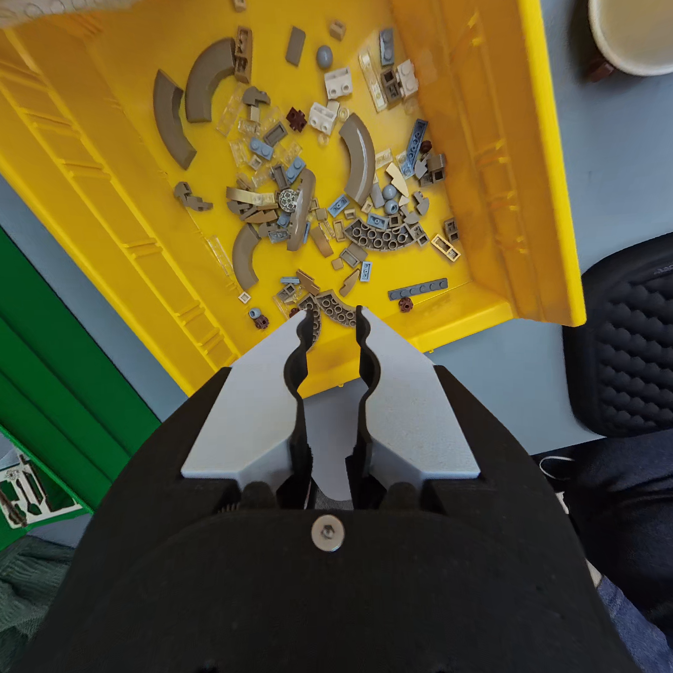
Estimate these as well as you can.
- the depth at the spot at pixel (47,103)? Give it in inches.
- Its depth is about 5.9 inches.
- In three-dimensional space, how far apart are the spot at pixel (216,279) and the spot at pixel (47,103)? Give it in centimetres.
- Best guess: 12.3 centimetres.
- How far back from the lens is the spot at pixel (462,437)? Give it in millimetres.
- The depth is 71 millimetres.
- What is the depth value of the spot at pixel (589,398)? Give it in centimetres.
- Close to 25.4 centimetres.
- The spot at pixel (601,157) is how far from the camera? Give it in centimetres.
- That's 19.2 centimetres.
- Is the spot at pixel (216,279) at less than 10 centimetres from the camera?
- Nope.
